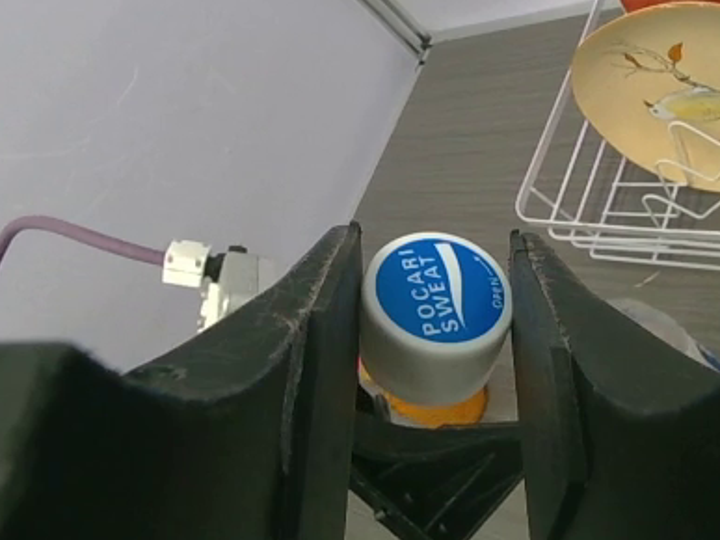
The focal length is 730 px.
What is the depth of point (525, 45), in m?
0.89
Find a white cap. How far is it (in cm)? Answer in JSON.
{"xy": [436, 310], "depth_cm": 13.0}
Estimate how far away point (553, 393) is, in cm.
9.0
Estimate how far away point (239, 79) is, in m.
0.89
